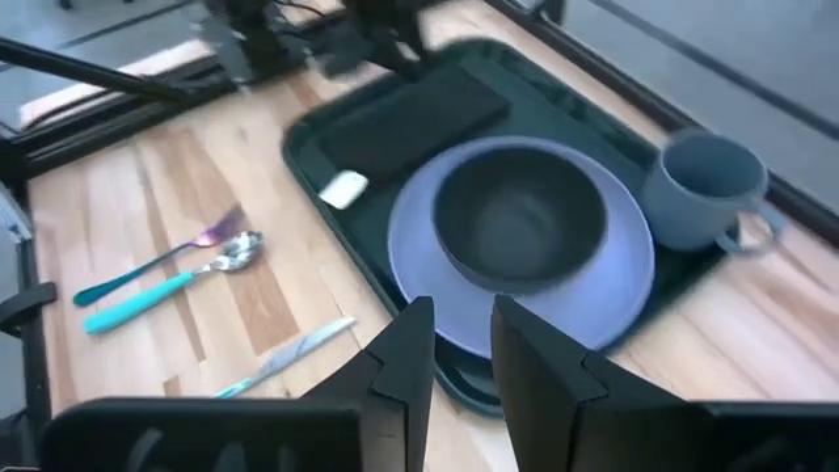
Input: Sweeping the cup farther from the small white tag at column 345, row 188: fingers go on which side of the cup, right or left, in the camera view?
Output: Left.
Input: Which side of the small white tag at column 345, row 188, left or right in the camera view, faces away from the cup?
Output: Left.
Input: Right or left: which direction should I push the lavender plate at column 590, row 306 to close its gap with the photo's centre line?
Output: Left.
